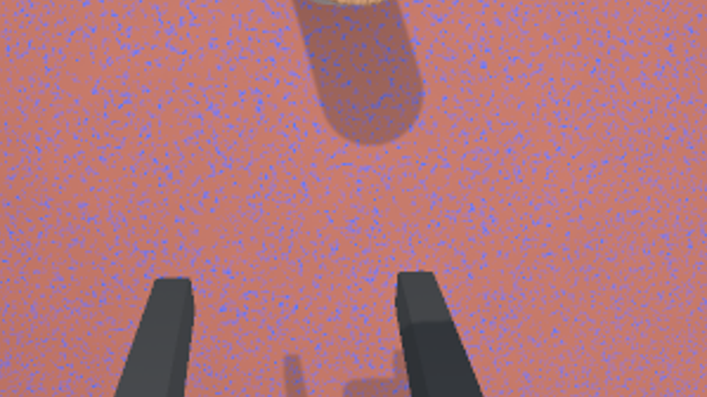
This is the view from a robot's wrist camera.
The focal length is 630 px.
The estimated distance from the surface at (270,384) to the surface at (251,190) is 9.5 cm.
From the lens, the surface at (216,374) is about 28.2 cm away.
The surface at (303,171) sits 25.6 cm from the camera.
The z-distance from the camera to the surface at (443,275) is 27.8 cm.
The surface at (589,341) lies at roughly 29.9 cm from the camera.
Along the camera's viewing axis, the surface at (270,384) is 28.6 cm out.
The distance of the surface at (589,341) from the surface at (216,374) is about 18.3 cm.
The distance from the surface at (443,275) to the surface at (303,171) is 7.8 cm.
